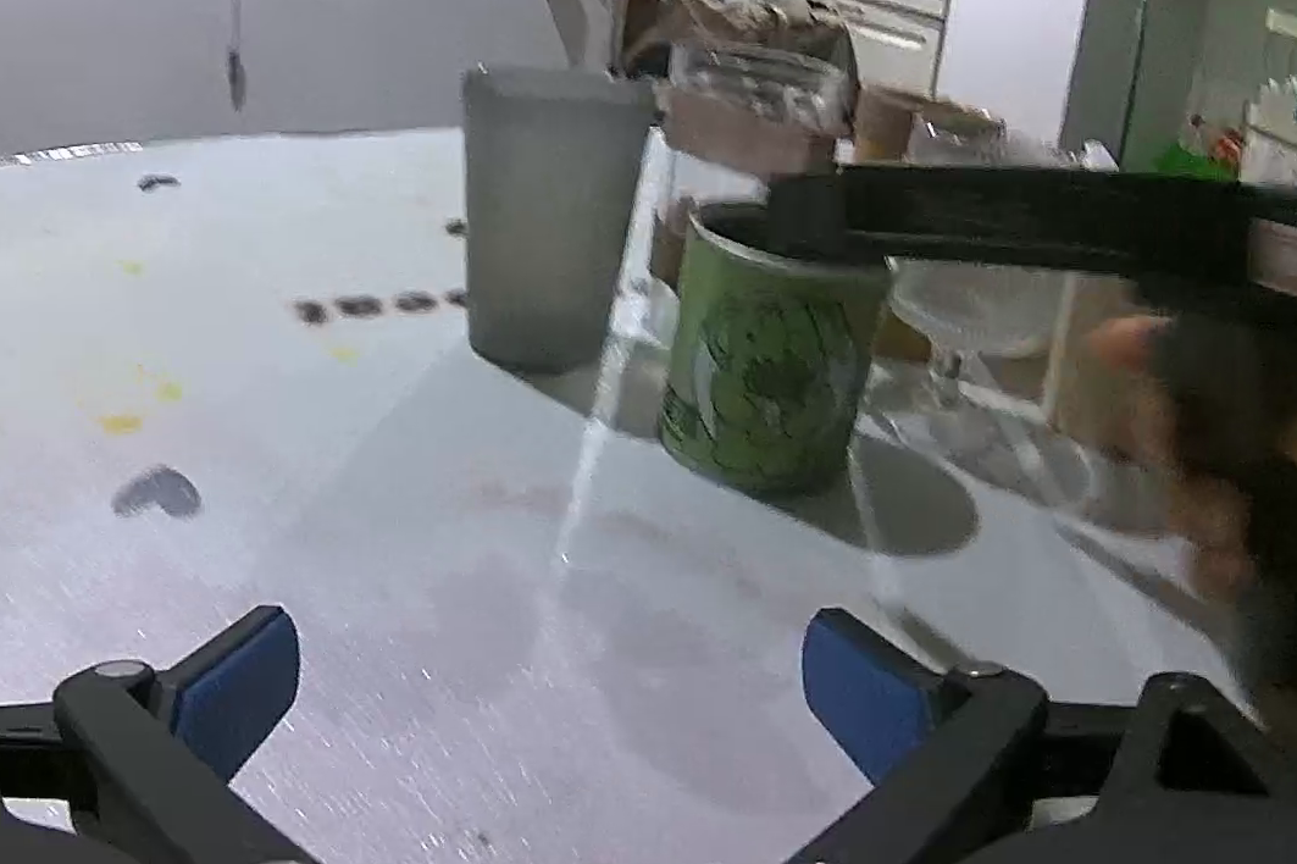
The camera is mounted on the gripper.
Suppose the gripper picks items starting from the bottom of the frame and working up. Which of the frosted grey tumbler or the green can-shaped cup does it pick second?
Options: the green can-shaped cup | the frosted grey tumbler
the frosted grey tumbler
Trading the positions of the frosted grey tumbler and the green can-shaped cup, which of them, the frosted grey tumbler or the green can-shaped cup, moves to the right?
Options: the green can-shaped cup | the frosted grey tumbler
the frosted grey tumbler
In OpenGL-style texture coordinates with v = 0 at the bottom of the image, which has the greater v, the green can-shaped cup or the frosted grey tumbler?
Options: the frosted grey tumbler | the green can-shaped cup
the frosted grey tumbler
